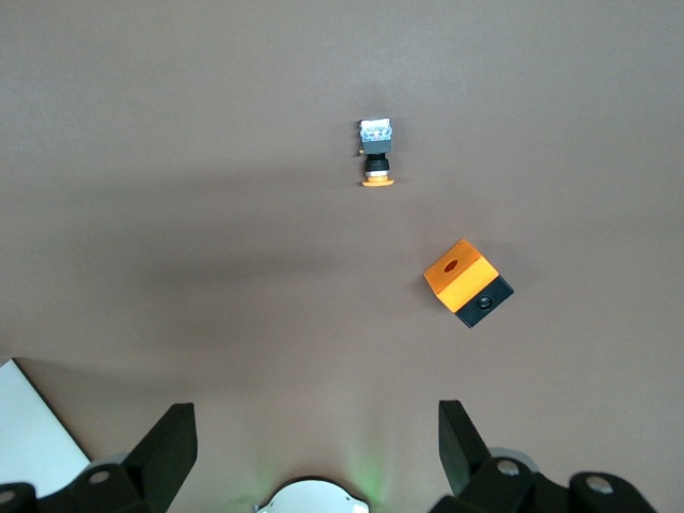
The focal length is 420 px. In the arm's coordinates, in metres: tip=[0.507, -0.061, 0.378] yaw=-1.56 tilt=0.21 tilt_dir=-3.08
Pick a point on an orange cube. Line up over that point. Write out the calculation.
Orange cube: at (467, 280)
Spot straight below the gripper: (329, 210)
Error right in the picture ≈ 0.160 m
Error up in the picture ≈ -0.070 m
Picture right, in the arm's axes = (cos(yaw), sin(yaw)) = (cos(-1.56), sin(-1.56)) = (0.011, -1.000)
Picture up, in the arm's axes = (-sin(yaw), cos(yaw)) = (1.000, 0.011)
Move = error right × picture right + error up × picture up = 0.160 × (0.011, -1.000) + (-0.070) × (1.000, 0.011) = (-0.068, -0.161) m
Goal = tip + move = (0.507, -0.061) + (-0.068, -0.161) = (0.439, -0.222) m
Length of the move = √((-0.068)² + (-0.161)²) = 0.175 m
Already lined up (within 0.02 m)? 0.175 ≥ 0.02, so no
